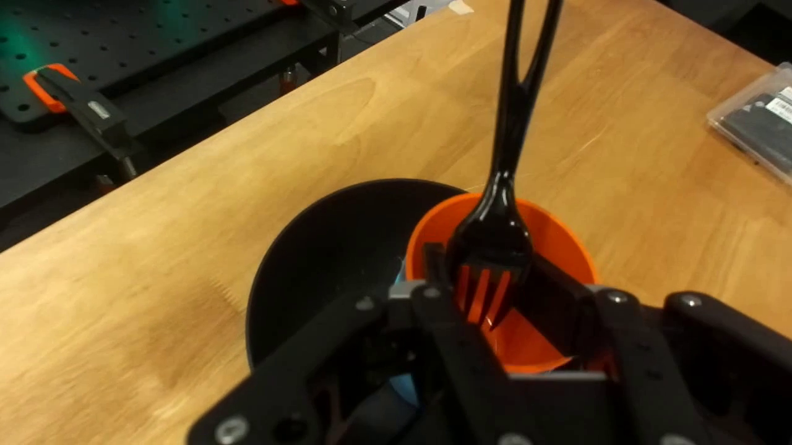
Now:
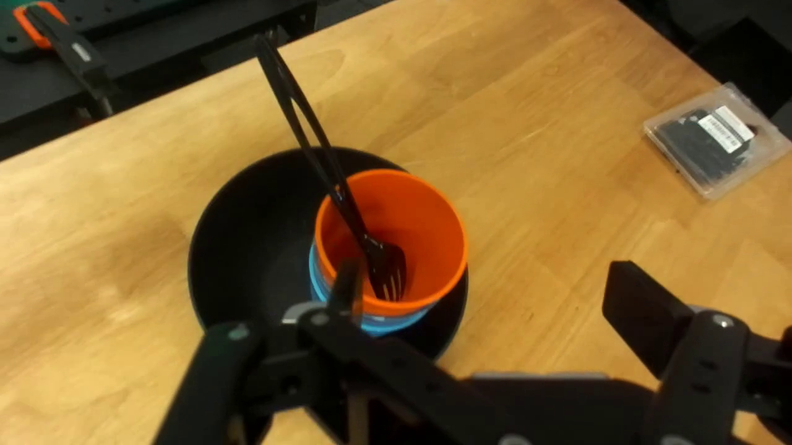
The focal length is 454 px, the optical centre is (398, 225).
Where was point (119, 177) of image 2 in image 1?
[150, 244]
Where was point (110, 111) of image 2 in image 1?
[133, 172]
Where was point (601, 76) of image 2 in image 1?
[648, 72]
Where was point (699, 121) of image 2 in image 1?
[767, 106]
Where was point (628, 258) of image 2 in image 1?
[731, 267]
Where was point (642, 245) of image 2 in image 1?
[741, 250]
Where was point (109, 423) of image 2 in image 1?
out of view
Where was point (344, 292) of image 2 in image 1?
on the gripper
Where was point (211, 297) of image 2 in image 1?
hidden
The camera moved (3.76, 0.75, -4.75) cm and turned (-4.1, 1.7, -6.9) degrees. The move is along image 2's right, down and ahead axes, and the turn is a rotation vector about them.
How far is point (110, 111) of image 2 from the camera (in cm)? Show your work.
Match in image 1: (133, 172)
Lens distortion: small
Without the rotation = (133, 172) rotated by (4.1, -1.7, 6.9) degrees = (121, 104)
Shift in x = 121 - 110 = 11 px
Pixels from centre = 121 - 398 = -277 px
Depth = (focal length * move right - pixels from centre * move ahead) / shift = (454 * 3.76 - (-277) * (-4.75)) / 11 = (1707.04 - 1315.75) / 11 = 391.29 / 11 = 35.6 cm
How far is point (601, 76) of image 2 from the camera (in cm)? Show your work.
Match in image 1: (648, 72)
Lens distortion: small
Without the rotation = (648, 72) rotated by (4.1, -1.7, 6.9) degrees = (655, 69)
Shift in x = 655 - 601 = 54 px
Pixels from centre = 655 - 398 = 257 px
Depth = (focal length * move right - pixels from centre * move ahead) / shift = (454 * 3.76 - 257 * (-4.75)) / 54 = (1707.04 - (-1220.75)) / 54 = 2927.79 / 54 = 54.2 cm
